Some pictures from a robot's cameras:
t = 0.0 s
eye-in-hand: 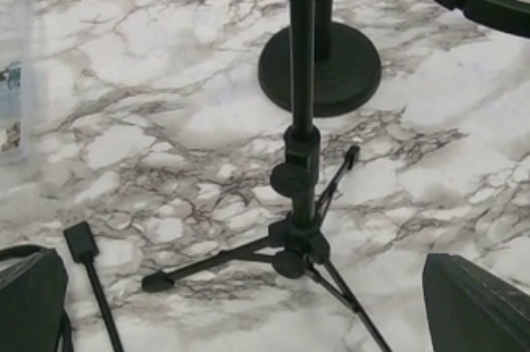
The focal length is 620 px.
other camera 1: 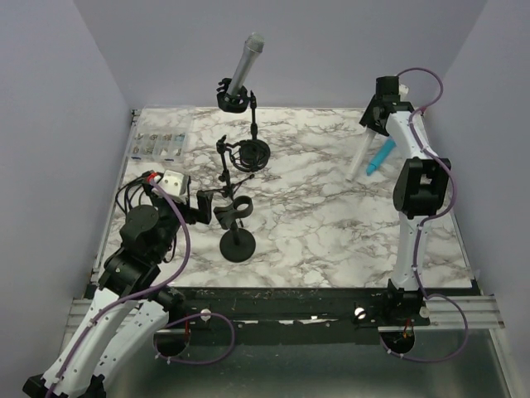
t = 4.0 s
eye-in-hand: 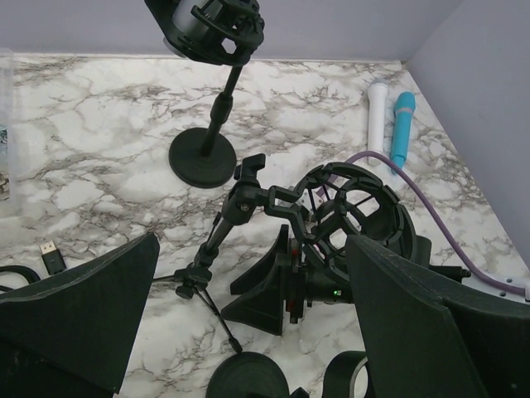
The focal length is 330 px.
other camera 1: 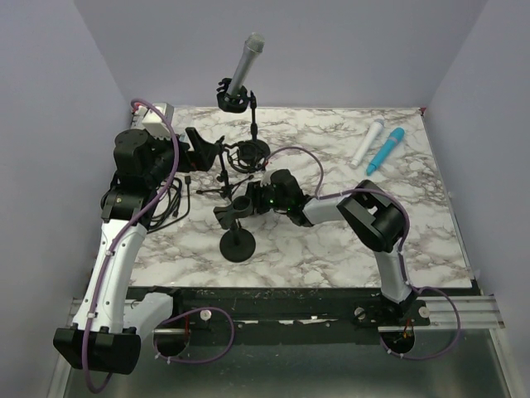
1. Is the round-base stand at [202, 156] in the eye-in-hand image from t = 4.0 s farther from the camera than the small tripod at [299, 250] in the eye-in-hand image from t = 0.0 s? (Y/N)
Y
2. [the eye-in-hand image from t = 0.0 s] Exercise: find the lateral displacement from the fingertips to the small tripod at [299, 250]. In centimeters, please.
right by 2.3 cm
